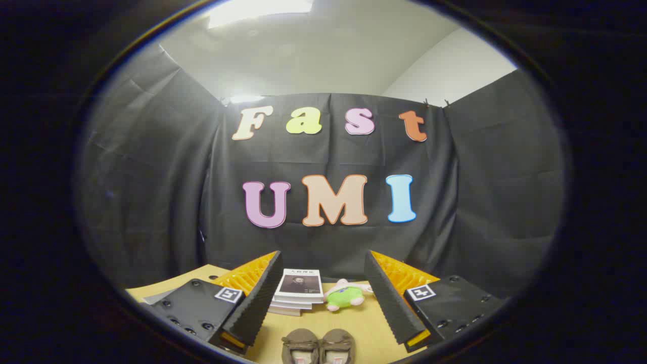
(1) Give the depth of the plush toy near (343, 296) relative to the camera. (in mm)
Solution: 460 mm.
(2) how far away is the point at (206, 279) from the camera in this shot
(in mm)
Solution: 525 mm.
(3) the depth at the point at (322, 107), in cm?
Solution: 105 cm.
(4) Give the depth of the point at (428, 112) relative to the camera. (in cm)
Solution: 93 cm.
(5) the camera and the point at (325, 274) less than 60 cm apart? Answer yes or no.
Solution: No.
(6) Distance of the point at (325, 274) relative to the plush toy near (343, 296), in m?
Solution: 0.43 m.
